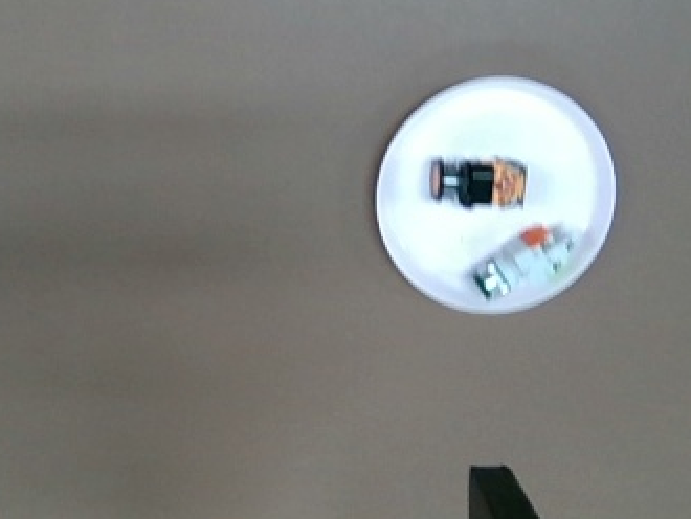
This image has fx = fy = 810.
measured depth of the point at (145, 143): 62.3 cm
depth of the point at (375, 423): 70.3 cm
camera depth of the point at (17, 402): 68.1 cm
